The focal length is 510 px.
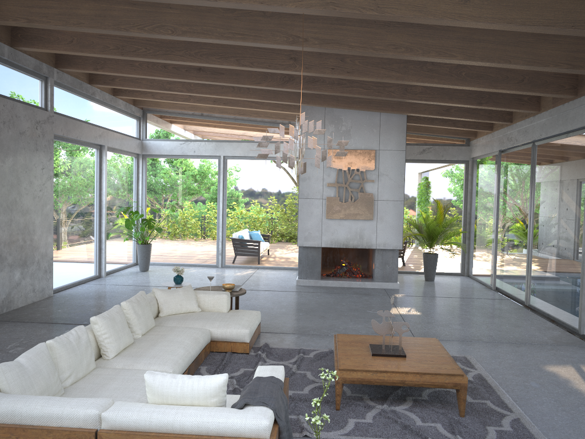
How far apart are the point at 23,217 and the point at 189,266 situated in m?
5.06

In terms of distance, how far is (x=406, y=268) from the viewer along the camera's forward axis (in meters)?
12.0

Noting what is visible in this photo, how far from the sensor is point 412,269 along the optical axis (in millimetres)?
11948

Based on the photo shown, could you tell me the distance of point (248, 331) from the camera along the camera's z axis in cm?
550

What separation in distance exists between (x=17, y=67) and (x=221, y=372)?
219 inches

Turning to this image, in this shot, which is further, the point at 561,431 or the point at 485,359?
the point at 485,359

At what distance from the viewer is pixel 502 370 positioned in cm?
522

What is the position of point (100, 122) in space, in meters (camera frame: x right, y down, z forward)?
(-3.86, -1.96, 10.17)

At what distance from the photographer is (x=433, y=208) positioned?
11.9 m

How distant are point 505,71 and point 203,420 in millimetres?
5973

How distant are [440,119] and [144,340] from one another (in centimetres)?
755

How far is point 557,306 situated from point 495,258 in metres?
2.62

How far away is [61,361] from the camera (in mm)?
3649

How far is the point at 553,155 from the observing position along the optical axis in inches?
302

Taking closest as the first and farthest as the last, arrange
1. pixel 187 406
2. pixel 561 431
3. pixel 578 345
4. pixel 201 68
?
pixel 187 406 < pixel 561 431 < pixel 578 345 < pixel 201 68

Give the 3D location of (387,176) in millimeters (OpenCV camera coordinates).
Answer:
(1836, -832, 9778)

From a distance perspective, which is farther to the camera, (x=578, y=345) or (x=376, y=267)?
(x=376, y=267)

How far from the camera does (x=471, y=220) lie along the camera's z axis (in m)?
11.7

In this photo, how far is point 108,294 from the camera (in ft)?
28.4

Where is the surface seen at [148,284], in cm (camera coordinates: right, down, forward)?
(-274, 124, 963)

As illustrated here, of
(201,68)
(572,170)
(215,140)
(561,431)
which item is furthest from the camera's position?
(215,140)

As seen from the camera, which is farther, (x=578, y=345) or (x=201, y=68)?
(x=201, y=68)

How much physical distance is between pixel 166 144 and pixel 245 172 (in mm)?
2029
